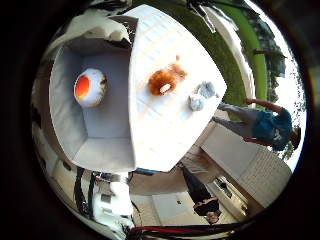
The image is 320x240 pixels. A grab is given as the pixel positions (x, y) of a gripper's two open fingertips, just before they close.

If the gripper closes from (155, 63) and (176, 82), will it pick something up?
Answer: No

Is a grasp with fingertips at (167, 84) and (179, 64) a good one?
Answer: No

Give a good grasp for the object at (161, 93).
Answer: [[158, 66], [178, 85]]

